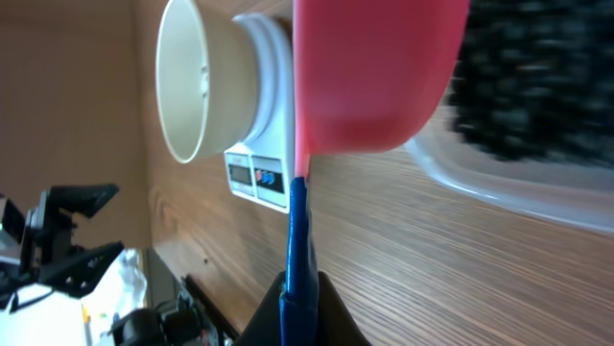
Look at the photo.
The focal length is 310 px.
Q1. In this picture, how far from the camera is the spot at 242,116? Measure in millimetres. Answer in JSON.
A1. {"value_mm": 303}

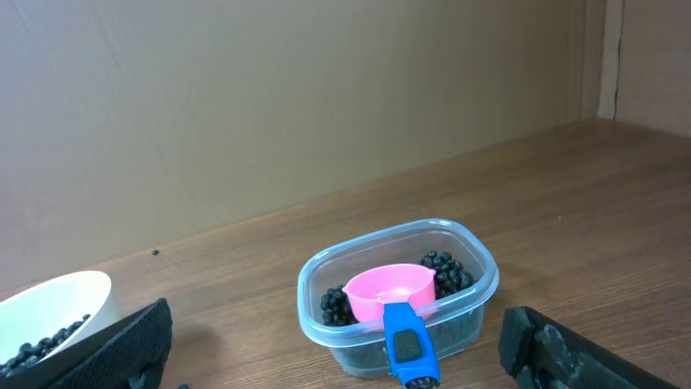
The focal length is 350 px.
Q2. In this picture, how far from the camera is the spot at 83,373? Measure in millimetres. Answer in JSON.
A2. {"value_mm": 64}

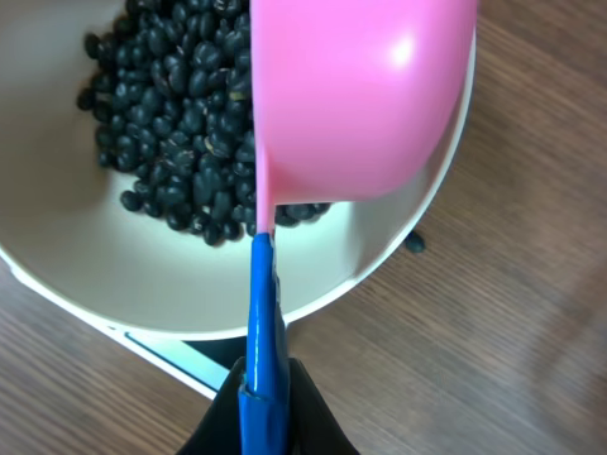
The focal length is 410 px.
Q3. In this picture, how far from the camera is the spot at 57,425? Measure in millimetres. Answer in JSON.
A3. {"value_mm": 248}

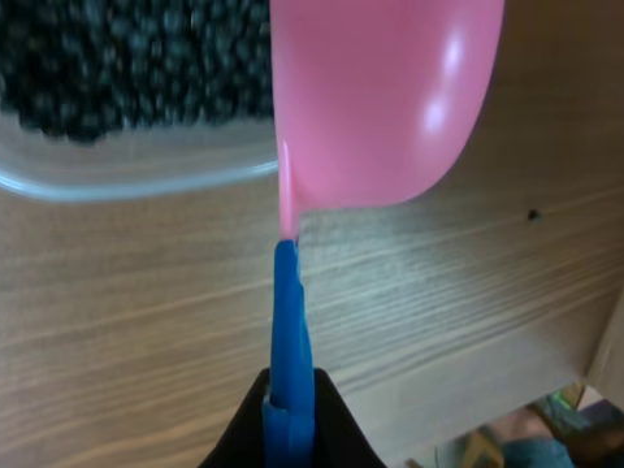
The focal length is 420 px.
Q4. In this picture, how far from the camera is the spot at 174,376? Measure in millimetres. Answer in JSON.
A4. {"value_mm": 284}

